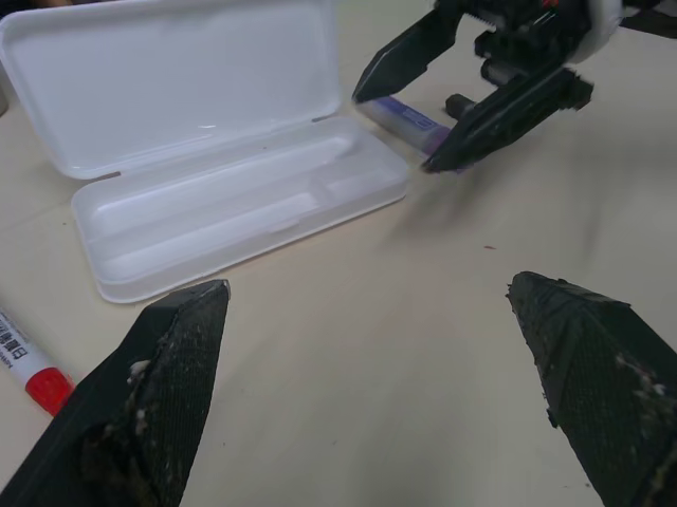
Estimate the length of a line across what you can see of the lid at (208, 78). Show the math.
Real span ≈ 21.1 cm
Opposite edges: (20, 99), (336, 64)
Span in the image = sqrt((336 - 20)^2 + (99 - 64)^2) = 318 px
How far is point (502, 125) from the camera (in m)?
0.185
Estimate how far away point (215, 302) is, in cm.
9.3
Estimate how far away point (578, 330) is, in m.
0.075
